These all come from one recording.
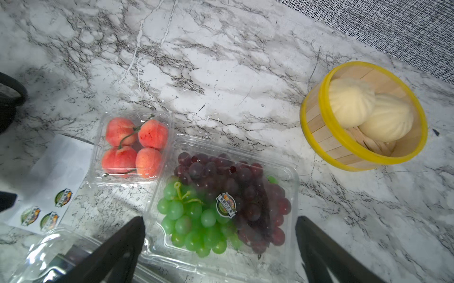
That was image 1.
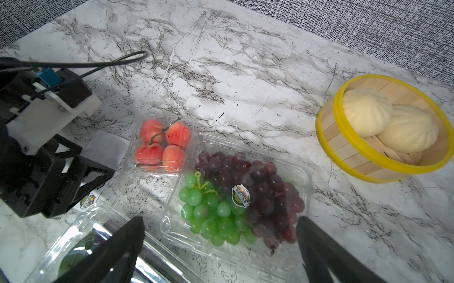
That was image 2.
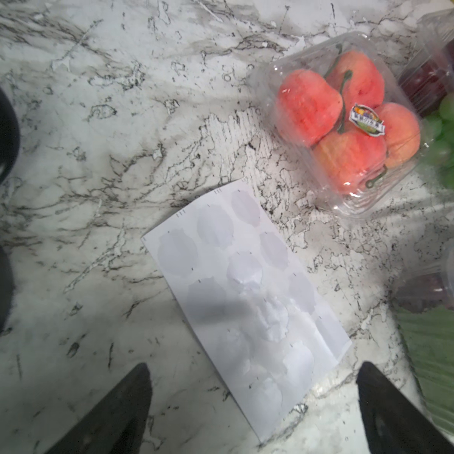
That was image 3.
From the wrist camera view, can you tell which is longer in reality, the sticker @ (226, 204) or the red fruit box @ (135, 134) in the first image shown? the red fruit box
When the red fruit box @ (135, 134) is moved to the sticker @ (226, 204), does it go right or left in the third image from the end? right
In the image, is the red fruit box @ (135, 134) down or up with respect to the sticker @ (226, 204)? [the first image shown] up
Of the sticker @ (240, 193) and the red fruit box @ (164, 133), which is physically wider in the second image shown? the red fruit box
